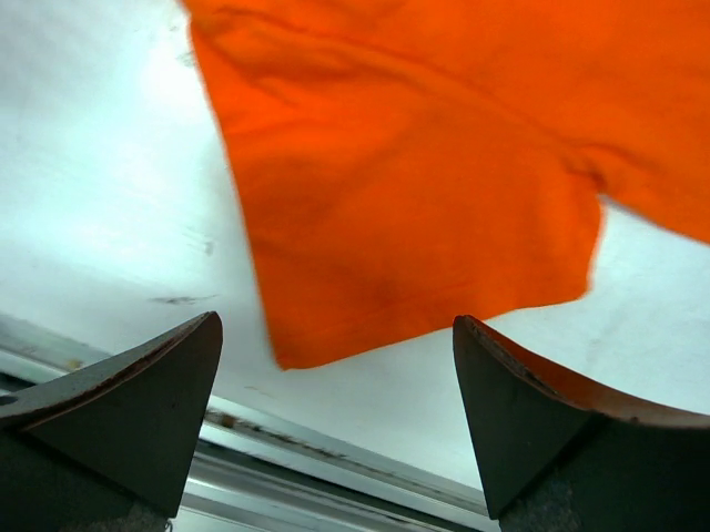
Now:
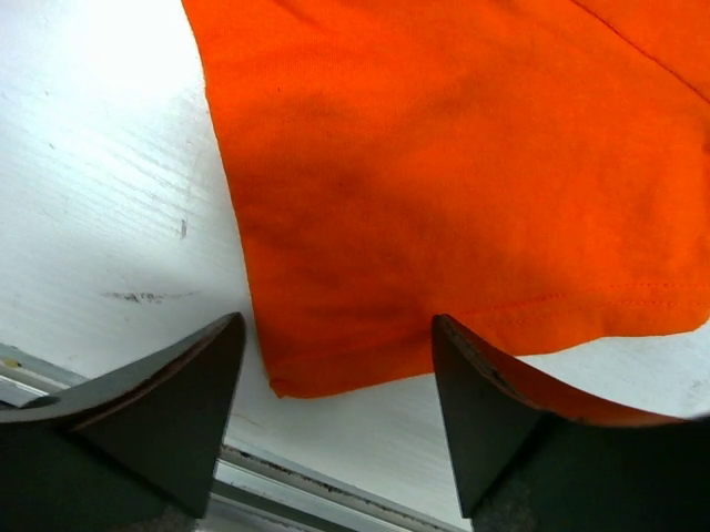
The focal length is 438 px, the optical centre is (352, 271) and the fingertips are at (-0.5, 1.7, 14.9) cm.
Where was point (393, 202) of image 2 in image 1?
[357, 220]
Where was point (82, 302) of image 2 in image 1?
[135, 306]
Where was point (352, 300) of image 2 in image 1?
[332, 291]
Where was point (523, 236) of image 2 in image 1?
[450, 239]
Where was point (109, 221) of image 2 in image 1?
[157, 247]
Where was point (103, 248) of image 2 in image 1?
[152, 267]
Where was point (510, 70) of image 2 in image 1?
[426, 128]
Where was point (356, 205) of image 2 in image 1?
[331, 224]
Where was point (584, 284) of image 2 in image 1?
[497, 270]
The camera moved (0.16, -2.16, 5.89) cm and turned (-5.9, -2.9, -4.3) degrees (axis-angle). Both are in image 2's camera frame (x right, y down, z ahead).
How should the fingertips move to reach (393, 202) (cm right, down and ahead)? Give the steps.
Match in image 1: (357, 220)
Lens distortion: small
Without the rotation = (357, 220) rotated by (5.9, 2.9, 4.3) degrees = (385, 175)
Parallax in y = 175 − 202 = -27 px
Pixels from centre = 175 − 271 = -96 px
Depth = (focal length × move down − pixels from centre × move ahead) / parallax = (438 × (-2.16) − (-96) × 5.89) / (-27) = (-946.08 − (-565.44)) / (-27) = -380.64 / (-27) = 14.1 cm
Right of the camera = (x − centre x) × depth / focal length = (393 − 352) × 14.1 / 438 = 1.3 cm
Down from the camera = (y − centre y) × depth / focal length = (202 − 271) × 14.1 / 438 = -2.2 cm
Offset = (right, down, depth) − fingertips = (1.3, -2.2, 14.1) − (-0.5, 1.7, 14.9) = (1.8, -3.9, -0.8) cm
Is that point where the fingertips would close? no
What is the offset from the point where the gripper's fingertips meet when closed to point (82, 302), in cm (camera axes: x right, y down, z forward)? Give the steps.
Match in image 1: (135, 306)
Lens distortion: small
Without the rotation = (135, 306) rotated by (5.9, 2.9, 4.3) degrees = (162, 245)
Parallax in x = 162 − 82 = 80 px
Pixels from centre = 162 − 352 = -190 px
Depth = (focal length × move right − pixels from centre × move ahead) / parallax = (438 × 0.16 − (-190) × 5.89) / 80 = (70.08 − (-1119.1)) / 80 = 1189.18 / 80 = 14.9 cm
Right of the camera = (x − centre x) × depth / focal length = (82 − 352) × 14.9 / 438 = -9.2 cm
Down from the camera = (y − centre y) × depth / focal length = (302 − 271) × 14.9 / 438 = 1.1 cm
Offset = (right, down, depth) − fingertips = (-9.2, 1.1, 14.9) − (-0.5, 1.7, 14.9) = (-8.7, -0.6, 0.0) cm
Is that point where the fingertips would close? no
